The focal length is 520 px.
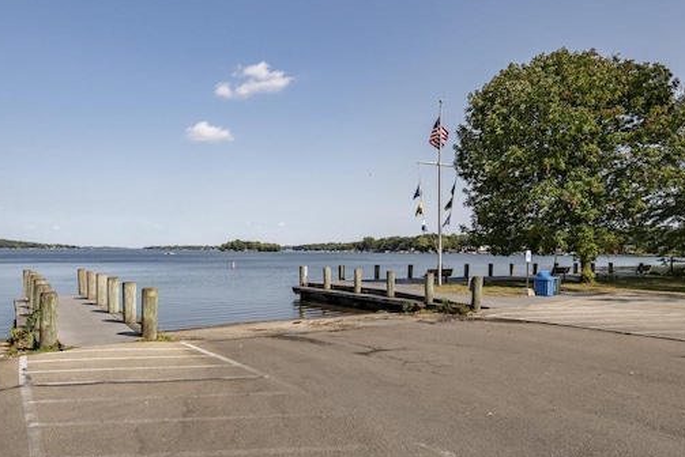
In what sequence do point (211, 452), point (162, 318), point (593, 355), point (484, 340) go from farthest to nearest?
point (162, 318)
point (484, 340)
point (593, 355)
point (211, 452)

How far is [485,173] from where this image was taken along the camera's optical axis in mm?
27116

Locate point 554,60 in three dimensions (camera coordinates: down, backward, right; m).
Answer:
(-9.28, -29.21, 11.78)

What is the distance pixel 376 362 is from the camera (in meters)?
9.18

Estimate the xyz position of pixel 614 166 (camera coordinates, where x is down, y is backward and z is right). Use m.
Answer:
(-3.21, -27.20, 14.22)

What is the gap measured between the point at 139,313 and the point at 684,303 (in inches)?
906

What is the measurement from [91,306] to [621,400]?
59.6 ft

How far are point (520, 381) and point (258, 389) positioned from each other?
12.5ft

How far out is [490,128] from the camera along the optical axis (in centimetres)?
2691

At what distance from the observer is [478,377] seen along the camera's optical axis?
7.86 meters

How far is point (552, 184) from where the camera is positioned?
2499 centimetres

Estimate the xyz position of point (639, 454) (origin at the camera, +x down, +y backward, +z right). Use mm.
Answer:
(2102, -4707, 2750)

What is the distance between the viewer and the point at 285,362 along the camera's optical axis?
9.20 meters

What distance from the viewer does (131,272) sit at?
70.5m

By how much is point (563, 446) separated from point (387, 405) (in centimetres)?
215

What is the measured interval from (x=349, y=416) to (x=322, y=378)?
199cm

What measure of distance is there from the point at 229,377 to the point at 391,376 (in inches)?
98.6

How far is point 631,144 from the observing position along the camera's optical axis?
88.8ft

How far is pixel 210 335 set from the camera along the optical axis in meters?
13.1

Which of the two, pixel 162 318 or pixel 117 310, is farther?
pixel 162 318

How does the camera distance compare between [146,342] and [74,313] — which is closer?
[146,342]

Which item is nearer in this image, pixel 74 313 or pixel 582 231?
pixel 74 313

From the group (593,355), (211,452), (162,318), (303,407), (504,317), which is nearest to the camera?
(211,452)
